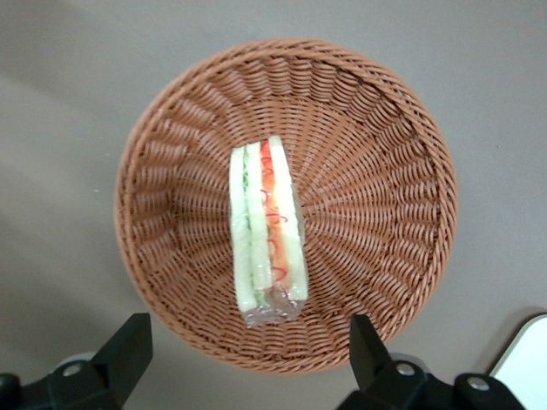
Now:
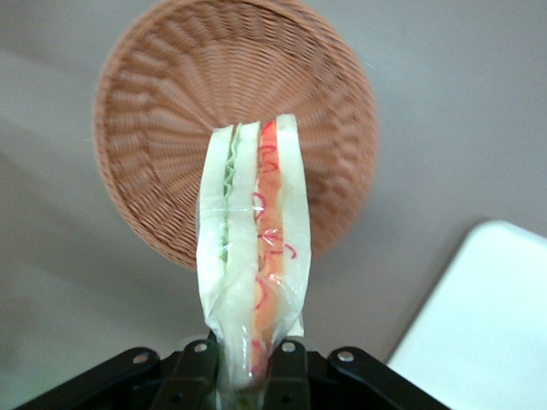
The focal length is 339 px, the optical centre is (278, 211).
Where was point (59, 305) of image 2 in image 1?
hidden
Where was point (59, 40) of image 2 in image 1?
[80, 73]
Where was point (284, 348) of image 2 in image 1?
on the gripper
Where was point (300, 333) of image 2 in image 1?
moved
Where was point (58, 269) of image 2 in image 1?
[28, 345]
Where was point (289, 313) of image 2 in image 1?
moved
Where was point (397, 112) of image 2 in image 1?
[460, 192]
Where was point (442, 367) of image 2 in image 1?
out of view
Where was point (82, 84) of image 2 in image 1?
[100, 125]
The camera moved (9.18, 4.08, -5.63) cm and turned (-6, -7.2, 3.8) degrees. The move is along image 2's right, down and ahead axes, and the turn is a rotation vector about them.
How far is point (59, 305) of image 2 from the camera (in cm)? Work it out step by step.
Match in image 1: hidden, so can't triangulate
Depth: about 48.7 cm
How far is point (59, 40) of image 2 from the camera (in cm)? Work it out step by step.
Match in image 1: (80, 73)
Lens distortion: small
Without the rotation = (80, 73) rotated by (6, 7.2, -3.8) degrees = (117, 52)
Disparity in x = 117 - 59 = 58 px
Pixels from centre = 117 - 278 = -161 px
Depth = (focal length * move right - pixels from centre * move ahead) / disparity = (339 * 9.18 - (-161) * (-5.63)) / 58 = (3112.02 - 906.43) / 58 = 2205.59 / 58 = 38.0 cm
